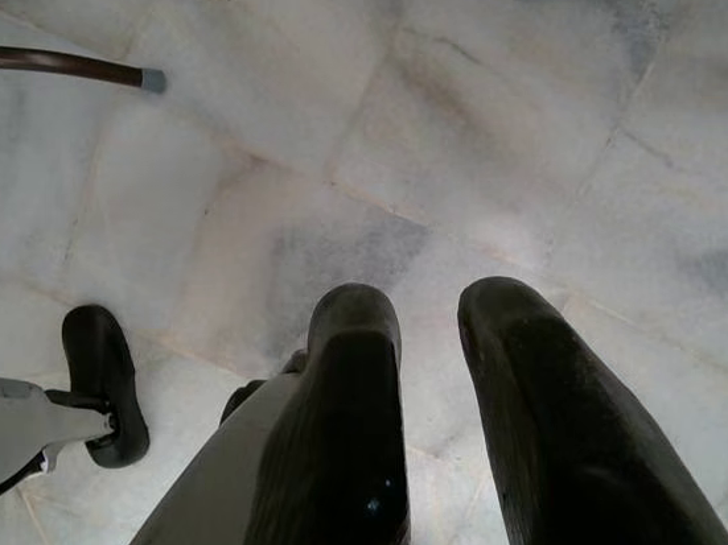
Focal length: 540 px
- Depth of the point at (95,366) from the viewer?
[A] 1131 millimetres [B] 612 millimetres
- [B] 612 millimetres
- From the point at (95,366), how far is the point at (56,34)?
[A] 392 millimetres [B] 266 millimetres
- [A] 392 millimetres
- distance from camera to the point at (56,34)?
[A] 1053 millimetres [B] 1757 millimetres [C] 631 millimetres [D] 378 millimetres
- [C] 631 millimetres
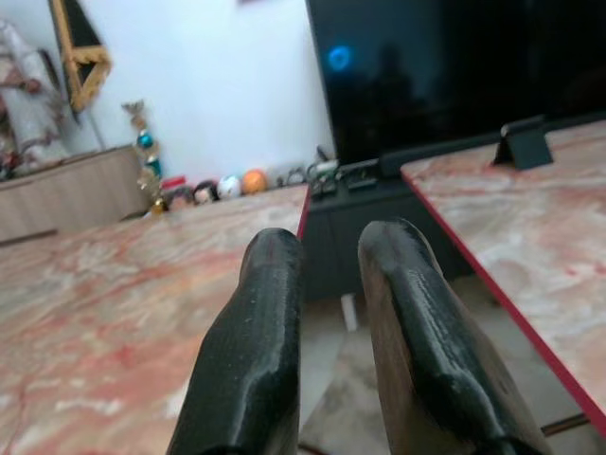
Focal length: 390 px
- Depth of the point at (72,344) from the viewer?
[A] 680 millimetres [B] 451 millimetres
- [B] 451 millimetres
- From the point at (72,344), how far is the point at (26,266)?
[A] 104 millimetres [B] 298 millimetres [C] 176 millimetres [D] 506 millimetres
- [D] 506 millimetres
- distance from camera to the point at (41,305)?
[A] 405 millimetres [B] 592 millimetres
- [B] 592 millimetres
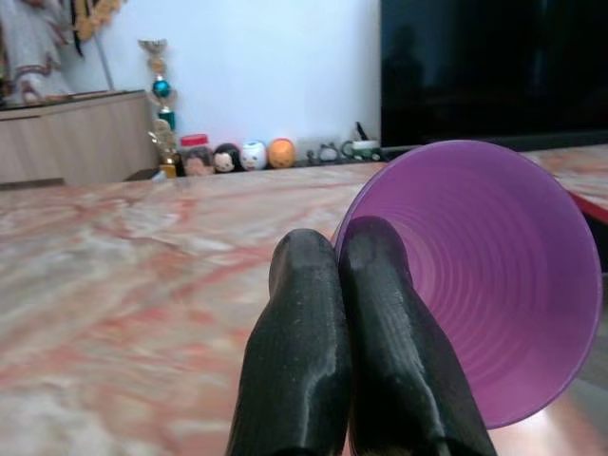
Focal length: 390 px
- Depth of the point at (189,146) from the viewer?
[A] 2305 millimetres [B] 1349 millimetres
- [B] 1349 millimetres
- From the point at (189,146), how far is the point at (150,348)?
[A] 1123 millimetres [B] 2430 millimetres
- [A] 1123 millimetres
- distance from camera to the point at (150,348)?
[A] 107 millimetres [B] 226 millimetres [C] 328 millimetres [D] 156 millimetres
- [C] 328 millimetres
